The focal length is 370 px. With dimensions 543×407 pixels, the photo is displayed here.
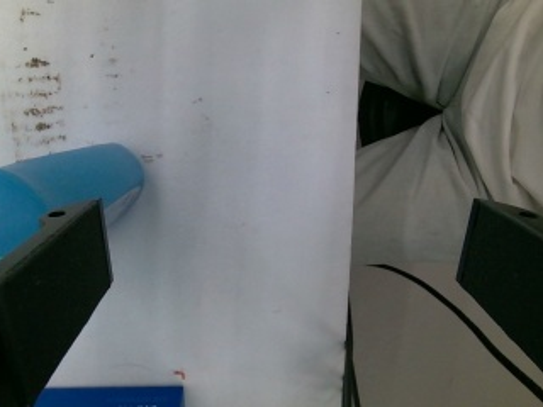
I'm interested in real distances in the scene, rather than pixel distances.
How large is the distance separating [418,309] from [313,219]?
90.4 centimetres

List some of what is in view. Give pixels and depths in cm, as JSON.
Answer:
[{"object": "bottle", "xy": [19, 190], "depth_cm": 12.5}]

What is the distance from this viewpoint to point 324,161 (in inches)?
11.59

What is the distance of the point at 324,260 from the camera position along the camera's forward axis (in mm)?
310

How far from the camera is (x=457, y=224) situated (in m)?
0.439

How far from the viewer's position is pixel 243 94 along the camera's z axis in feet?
0.911

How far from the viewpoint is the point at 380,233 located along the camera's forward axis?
0.452 m

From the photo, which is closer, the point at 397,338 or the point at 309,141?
the point at 309,141

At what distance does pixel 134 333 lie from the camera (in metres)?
0.304

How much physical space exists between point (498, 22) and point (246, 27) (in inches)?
11.45

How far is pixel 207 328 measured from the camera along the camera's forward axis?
1.018ft

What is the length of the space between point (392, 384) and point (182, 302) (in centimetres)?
102.2

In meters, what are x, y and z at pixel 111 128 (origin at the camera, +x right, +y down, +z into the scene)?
(-0.121, -0.057, 0.271)

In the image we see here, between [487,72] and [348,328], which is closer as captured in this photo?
[348,328]

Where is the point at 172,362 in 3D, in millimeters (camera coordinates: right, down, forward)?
(-86, 137, 313)

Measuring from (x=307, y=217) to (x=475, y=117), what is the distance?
0.834ft

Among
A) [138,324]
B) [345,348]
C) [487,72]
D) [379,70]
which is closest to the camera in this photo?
[138,324]

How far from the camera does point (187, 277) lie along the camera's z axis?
30.0cm
